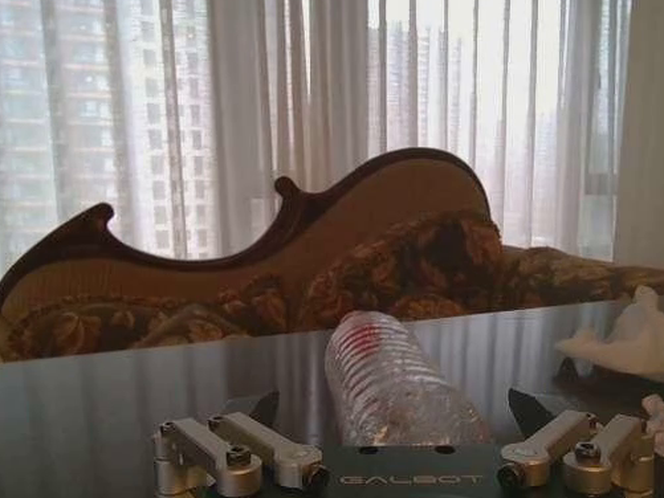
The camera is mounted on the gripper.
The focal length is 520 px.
Comparing the spot at pixel (463,23) and the spot at pixel (114,41), the more distant object is the spot at pixel (463,23).
The spot at pixel (88,126) has a depth from the camera of 2.11 metres.
The spot at pixel (463,23) and the spot at pixel (565,201) are 1.12 metres apart.
distance from the spot at pixel (114,41) to the spot at pixel (321,225) is roughly 1.12 metres
The camera depth at the spot at pixel (68,57) is 2.07 metres.
